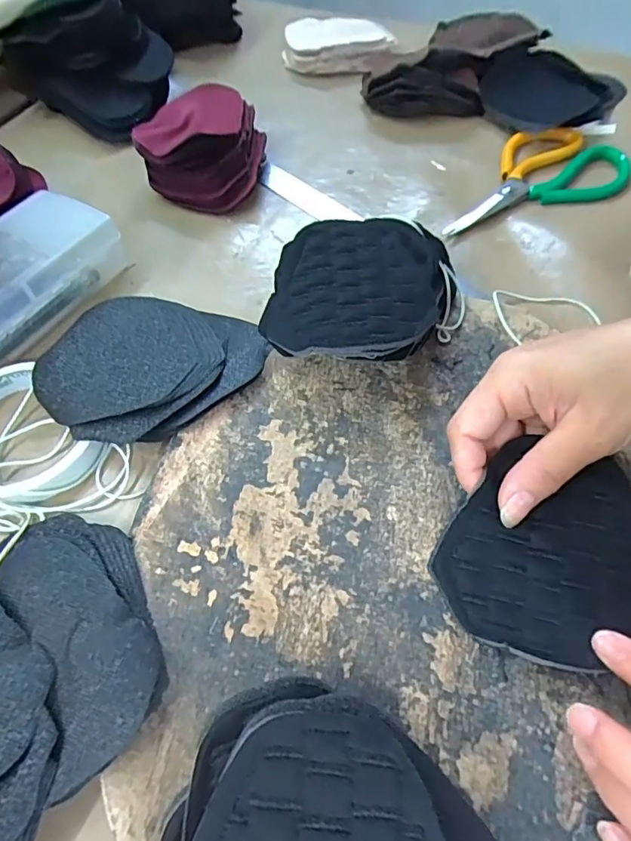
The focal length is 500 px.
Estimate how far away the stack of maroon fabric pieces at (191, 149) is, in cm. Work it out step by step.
Endpoints: (132, 142), (266, 142)
Real size ≈ 11.6 cm
Apparent size = 266 − 132 = 134 px
Depth = focal length × real size / apparent size = 500 × 11.6 / 134 = 43.3 cm
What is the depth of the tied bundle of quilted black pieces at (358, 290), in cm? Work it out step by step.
Endpoints: (270, 296), (457, 296)
Real size ≈ 11.8 cm
Apparent size = 457 − 270 = 187 px
Depth = focal length × real size / apparent size = 500 × 11.8 / 187 = 31.6 cm
